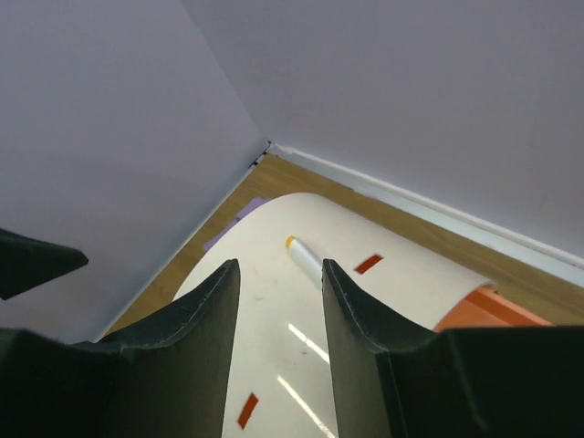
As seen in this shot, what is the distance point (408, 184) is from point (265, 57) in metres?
0.281

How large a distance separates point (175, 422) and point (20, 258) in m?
0.265

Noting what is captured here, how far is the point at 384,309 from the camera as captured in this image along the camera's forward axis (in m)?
0.092

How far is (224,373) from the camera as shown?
11.5 cm

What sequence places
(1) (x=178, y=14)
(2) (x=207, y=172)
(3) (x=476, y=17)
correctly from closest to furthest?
(3) (x=476, y=17) < (1) (x=178, y=14) < (2) (x=207, y=172)

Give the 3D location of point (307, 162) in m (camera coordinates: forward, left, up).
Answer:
(0.664, -0.025, 0.107)

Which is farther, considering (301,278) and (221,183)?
(221,183)

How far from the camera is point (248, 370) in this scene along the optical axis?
8.43 inches

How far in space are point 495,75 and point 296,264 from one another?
0.796 ft

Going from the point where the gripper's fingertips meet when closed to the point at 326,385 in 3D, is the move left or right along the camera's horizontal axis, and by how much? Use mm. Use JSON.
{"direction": "right", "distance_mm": 23}

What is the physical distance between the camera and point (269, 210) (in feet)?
0.944

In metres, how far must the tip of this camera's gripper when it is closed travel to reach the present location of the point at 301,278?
0.085

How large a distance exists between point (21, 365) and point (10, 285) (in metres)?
0.304

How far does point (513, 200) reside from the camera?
16.18 inches

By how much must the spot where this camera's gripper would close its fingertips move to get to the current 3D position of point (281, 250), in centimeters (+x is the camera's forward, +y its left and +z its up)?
(10.4, 0.3, -0.1)

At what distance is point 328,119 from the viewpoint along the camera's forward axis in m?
0.537

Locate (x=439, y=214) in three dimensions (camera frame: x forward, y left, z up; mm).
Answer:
(509, -206, 9)

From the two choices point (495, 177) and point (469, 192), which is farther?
point (469, 192)

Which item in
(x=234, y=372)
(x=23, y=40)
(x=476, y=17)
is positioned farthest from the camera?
(x=23, y=40)

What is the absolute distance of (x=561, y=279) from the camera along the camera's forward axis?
402mm

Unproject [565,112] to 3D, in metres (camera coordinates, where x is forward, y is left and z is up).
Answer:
(0.293, -0.224, 0.090)

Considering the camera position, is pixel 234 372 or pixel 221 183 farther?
pixel 221 183

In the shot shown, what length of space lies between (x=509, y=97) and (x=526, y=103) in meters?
0.015

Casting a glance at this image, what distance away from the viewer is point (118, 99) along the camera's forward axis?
1.746 ft

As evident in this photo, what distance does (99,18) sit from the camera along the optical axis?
0.477 m

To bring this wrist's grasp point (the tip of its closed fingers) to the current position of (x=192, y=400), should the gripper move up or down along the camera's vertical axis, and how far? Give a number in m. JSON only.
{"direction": "down", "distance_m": 0.022}

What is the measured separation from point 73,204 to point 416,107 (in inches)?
20.09
